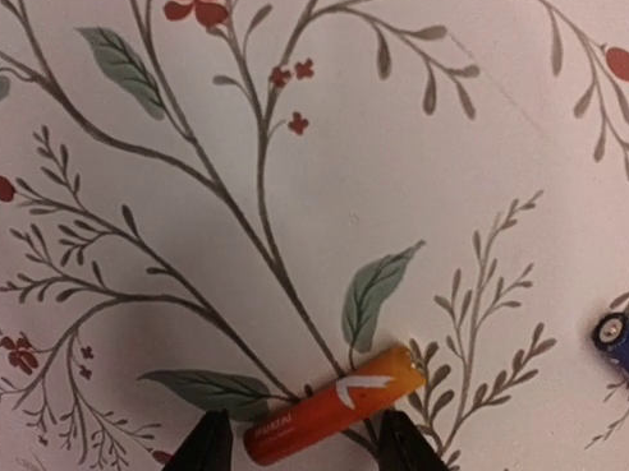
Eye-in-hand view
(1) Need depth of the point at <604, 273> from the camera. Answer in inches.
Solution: It's about 3.4in away.
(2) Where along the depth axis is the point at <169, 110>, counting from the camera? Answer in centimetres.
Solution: Roughly 8.2cm from the viewpoint.
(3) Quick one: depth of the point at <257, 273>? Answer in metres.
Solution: 0.089m from the camera.
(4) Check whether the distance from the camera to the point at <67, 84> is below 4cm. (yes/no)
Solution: No.
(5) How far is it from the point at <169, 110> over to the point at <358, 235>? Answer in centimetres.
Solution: They're about 4.6cm apart.
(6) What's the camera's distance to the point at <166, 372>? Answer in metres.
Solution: It's 0.097m away.
